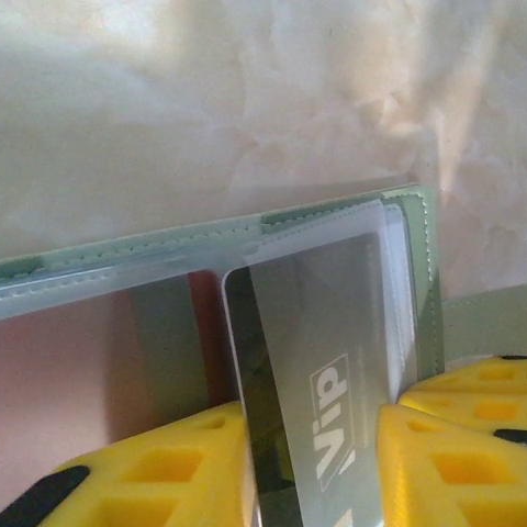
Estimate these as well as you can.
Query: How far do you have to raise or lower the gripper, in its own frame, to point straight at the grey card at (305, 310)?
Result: 0.9 inches up
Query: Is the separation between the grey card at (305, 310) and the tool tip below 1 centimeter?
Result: no
